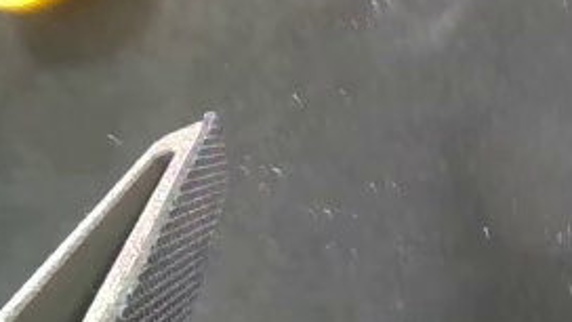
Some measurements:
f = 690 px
From this vantage point, how far off is pixel (373, 17) in centimetres?
Answer: about 25.7 cm
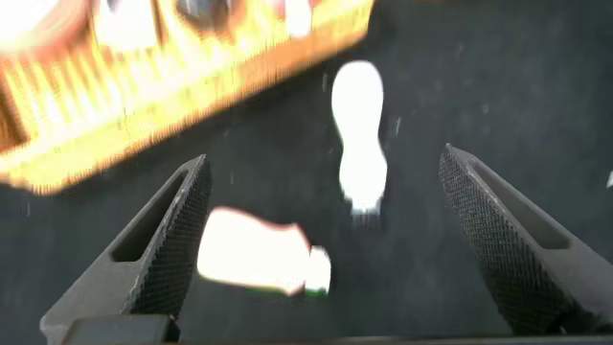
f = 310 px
From this vantage point, how far off is the brush-tipped bottle at pixel (359, 134) in centimetres?
Answer: about 29.4 cm
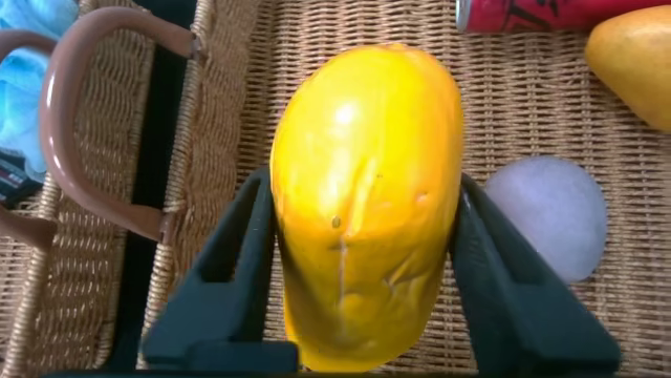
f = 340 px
From this vantage point, how far off is the long yellow fruit at pixel (366, 200) in centimetres?
Answer: about 9.2 cm
